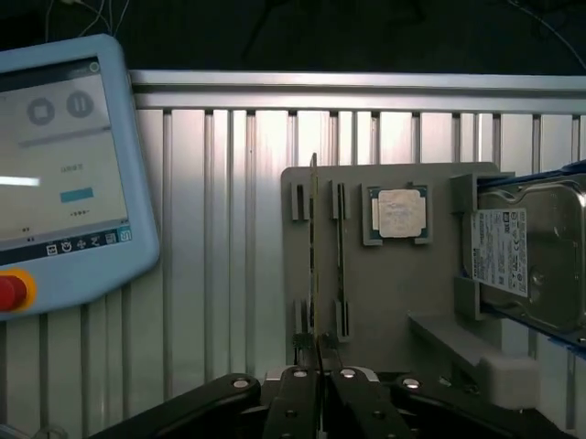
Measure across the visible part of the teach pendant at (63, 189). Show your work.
Actual size ~ 22.5 cm
Edge pixels: (38, 45), (83, 303)
Size in pixels = sqrt((83 - 38)**2 + (303 - 45)**2) = 262 px
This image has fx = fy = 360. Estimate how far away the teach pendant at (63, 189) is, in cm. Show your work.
Distance = focal length * actual size / size in pixels = 360 * 22.5 / 262 = 30.9 cm
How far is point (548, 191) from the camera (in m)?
0.224
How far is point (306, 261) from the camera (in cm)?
33.9
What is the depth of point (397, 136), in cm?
34.7
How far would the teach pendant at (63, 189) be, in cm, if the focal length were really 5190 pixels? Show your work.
Distance = focal length * actual size / size in pixels = 5190 * 22.5 / 262 = 445.7 cm
